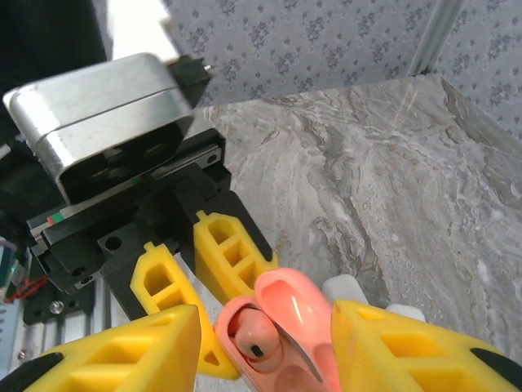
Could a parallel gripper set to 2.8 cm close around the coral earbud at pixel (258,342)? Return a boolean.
true

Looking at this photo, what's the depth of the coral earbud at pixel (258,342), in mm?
It's 113 mm away.

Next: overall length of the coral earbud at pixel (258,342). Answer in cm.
I'd say 2.3 cm.

